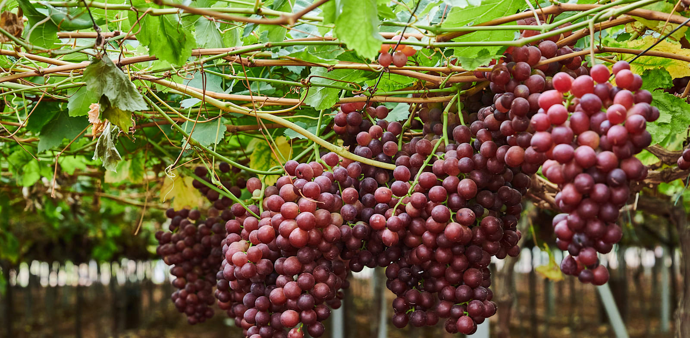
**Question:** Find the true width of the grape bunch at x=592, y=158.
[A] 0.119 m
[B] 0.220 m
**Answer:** A

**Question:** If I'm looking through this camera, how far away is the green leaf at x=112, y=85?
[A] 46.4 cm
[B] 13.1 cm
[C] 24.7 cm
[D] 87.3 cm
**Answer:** D

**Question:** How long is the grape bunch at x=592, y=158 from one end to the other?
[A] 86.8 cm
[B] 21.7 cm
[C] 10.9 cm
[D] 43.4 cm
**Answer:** B

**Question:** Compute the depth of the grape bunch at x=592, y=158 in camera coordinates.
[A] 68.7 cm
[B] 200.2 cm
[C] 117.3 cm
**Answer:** A

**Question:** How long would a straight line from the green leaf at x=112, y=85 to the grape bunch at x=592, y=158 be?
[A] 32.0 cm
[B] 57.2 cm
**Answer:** B

